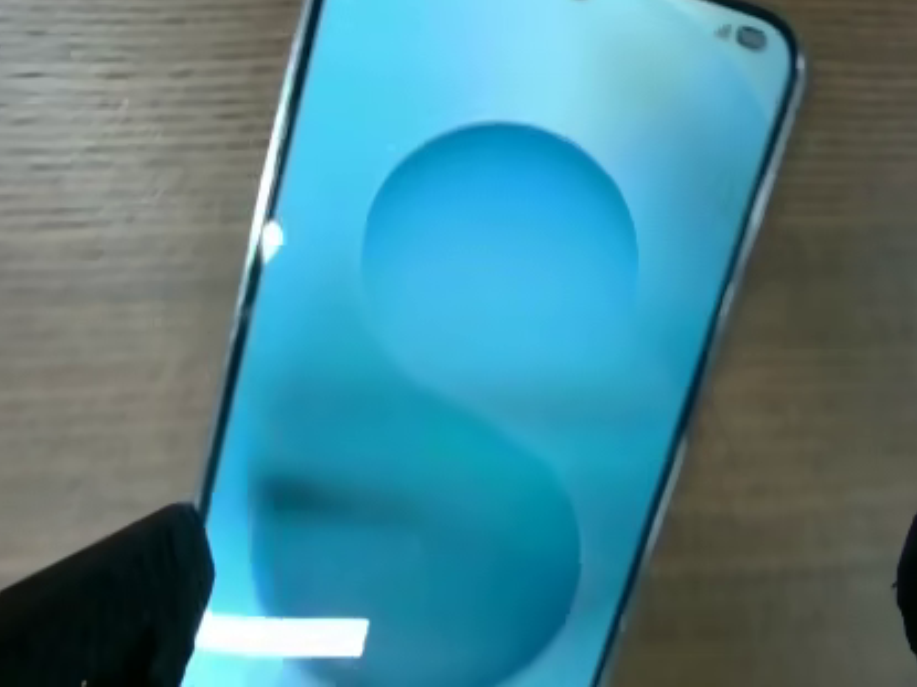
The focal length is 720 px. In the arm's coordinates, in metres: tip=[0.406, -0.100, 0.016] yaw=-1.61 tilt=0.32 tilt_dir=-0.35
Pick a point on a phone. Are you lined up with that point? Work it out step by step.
Phone: pixel (533, 120)
Going straight down, the gripper lands at: (549, 487)
Error right in the image ≈ -0.003 m
Error up in the image ≈ 0.057 m
Image right, in the arm's axes = (cos(yaw), sin(yaw)) = (cos(-1.61), sin(-1.61)) = (-0.039, -0.999)
Image up, in the arm's axes = (-sin(yaw), cos(yaw)) = (0.999, -0.039)
Move = error right × image right + error up × image up = -0.003 × (-0.039, -0.999) + 0.057 × (0.999, -0.039) = (0.057, 0.001) m
Goal = tip + move = (0.406, -0.100) + (0.057, 0.001) = (0.463, -0.099) m
Distance to move = √(0.057² + 0.001²) = 0.057 m
Lined up (within 0.02 m)? 0.057 ≥ 0.02, so no
